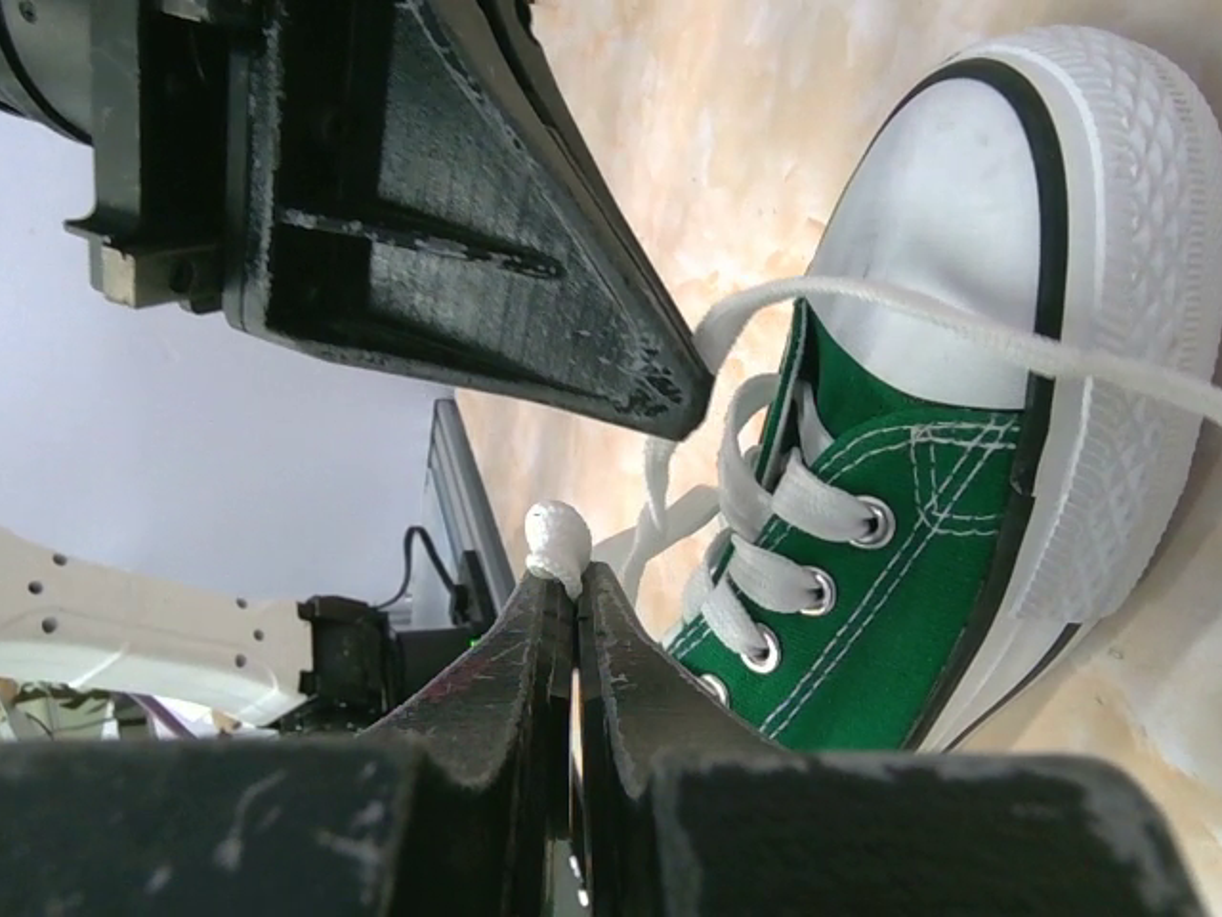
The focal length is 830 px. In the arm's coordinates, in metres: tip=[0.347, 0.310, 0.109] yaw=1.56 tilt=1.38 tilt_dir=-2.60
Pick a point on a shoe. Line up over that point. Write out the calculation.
Shoe: at (951, 491)
Going straight down, the gripper lands at: (742, 577)
Error right in the picture ~ 0.036 m
Error up in the picture ~ 0.014 m
Picture right, in the arm's axes = (cos(yaw), sin(yaw)) = (cos(1.56), sin(1.56)) = (0.011, 1.000)
Picture up, in the arm's axes = (-sin(yaw), cos(yaw)) = (-1.000, 0.011)
Move = error right * picture right + error up * picture up = 0.036 * (0.011, 1.000) + 0.014 * (-1.000, 0.011) = (-0.014, 0.036) m
New position = tip + move = (0.347, 0.310) + (-0.014, 0.036) = (0.333, 0.346) m
Distance to move = sqrt((-0.014)**2 + 0.036**2) = 0.039 m
Lined up to begin with (within 0.02 m)? 0.039 >= 0.02, so no
